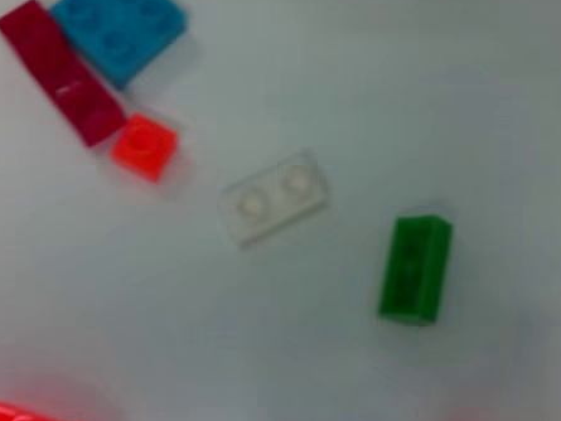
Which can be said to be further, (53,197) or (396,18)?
(396,18)

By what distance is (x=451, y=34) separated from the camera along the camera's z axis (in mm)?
265

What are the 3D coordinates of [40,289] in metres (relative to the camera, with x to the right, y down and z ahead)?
(-0.073, 0.024, 0.230)

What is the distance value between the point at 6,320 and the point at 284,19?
0.13 metres

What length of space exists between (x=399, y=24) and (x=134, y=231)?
0.374 feet

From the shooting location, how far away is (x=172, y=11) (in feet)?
0.81

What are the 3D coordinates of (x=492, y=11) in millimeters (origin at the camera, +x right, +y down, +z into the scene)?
(73, -69, 269)

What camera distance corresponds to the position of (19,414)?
208mm

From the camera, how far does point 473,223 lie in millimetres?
250

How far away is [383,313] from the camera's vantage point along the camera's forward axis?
235mm

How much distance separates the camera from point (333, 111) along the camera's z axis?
0.25m

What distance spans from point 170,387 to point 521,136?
0.463 feet

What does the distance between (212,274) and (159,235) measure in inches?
0.81

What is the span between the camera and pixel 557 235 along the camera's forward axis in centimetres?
25.3

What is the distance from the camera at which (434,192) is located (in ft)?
0.82

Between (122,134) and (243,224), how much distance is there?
47mm

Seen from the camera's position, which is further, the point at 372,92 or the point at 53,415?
the point at 372,92

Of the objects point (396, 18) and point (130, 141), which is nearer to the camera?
point (130, 141)

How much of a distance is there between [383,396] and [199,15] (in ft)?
0.45

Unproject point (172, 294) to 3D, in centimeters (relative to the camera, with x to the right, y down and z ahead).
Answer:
(-3.3, 2.6, 23.4)

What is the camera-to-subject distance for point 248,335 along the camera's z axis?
0.23m
